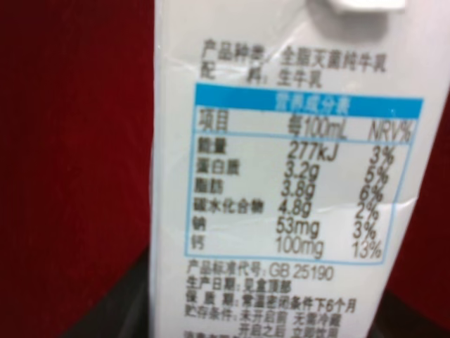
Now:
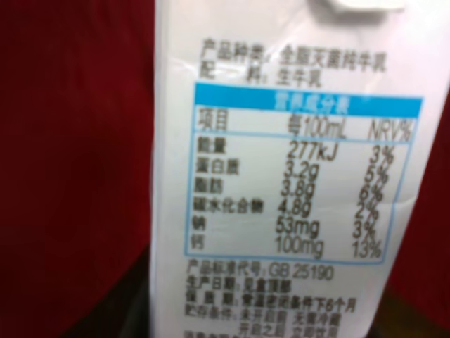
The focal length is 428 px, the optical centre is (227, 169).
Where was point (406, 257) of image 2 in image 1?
[430, 271]
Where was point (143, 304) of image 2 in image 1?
on the gripper
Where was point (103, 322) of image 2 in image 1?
on the gripper
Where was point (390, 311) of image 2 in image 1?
on the gripper
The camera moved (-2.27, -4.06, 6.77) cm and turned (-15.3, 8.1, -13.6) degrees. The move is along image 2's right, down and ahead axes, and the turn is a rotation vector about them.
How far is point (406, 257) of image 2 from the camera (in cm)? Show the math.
In image 1: (430, 271)
Lens distortion: small
Corrected for the turn = (430, 271) rotated by (15.3, -8.1, 13.6) degrees = (341, 187)
Parallax in y = 187 - 257 = -70 px
Pixels from centre = 187 - 169 = 18 px
Depth = (focal length * move down - pixels from centre * move ahead) / parallax = (428 * (-4.06) - 18 * 6.77) / (-70) = (-1737.68 - 121.86) / (-70) = -1859.54 / (-70) = 26.6 cm
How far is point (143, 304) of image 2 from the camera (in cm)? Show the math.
In image 1: it moves with the camera, so can't triangulate
Depth by eye ~ 8.1 cm
